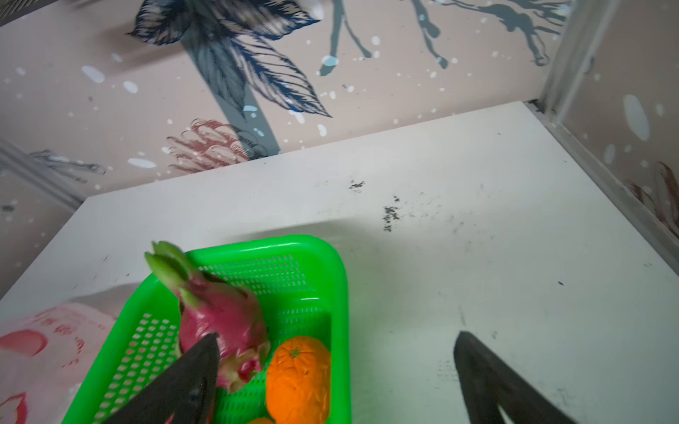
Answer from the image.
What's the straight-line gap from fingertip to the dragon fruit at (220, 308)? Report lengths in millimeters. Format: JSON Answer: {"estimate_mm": 210}
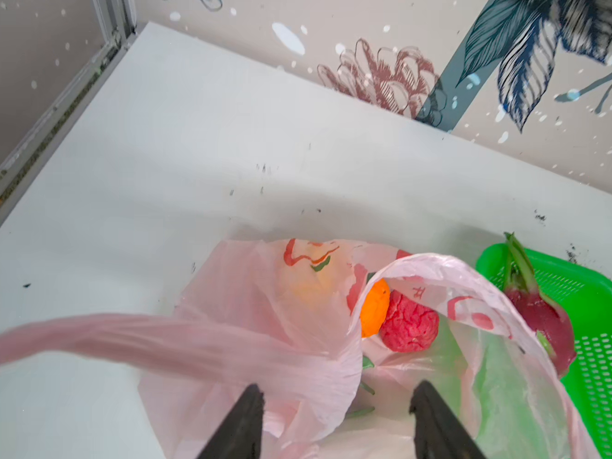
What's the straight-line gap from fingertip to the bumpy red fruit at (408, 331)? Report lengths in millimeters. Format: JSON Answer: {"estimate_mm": 278}
